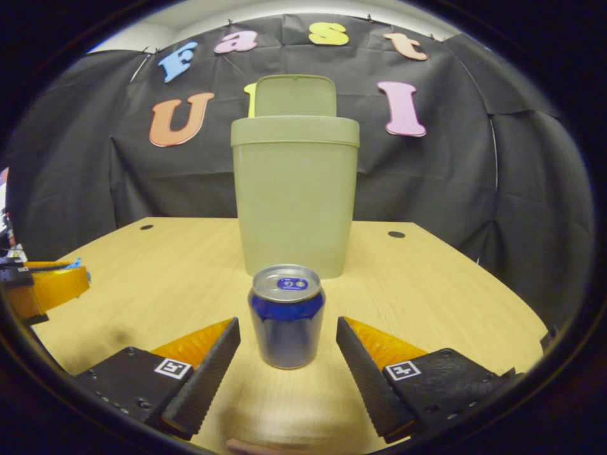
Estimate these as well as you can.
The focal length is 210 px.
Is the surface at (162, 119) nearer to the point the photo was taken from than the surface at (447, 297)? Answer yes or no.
No
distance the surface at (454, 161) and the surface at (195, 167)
1039mm
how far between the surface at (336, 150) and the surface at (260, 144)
108mm
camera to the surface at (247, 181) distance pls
280mm
